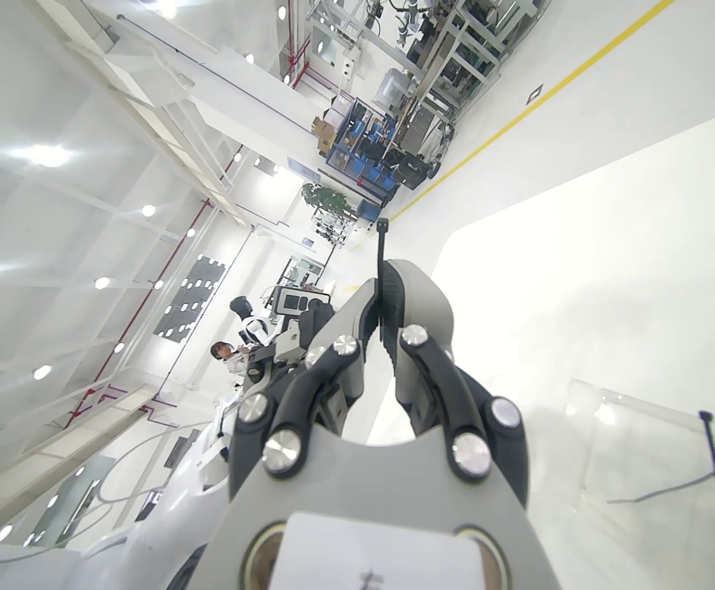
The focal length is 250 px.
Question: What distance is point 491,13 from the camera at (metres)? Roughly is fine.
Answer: approx. 2.85 metres

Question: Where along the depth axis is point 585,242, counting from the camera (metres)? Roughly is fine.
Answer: approx. 0.31 metres

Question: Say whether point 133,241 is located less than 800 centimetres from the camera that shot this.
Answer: yep

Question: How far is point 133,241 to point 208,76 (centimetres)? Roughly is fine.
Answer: approx. 347 centimetres

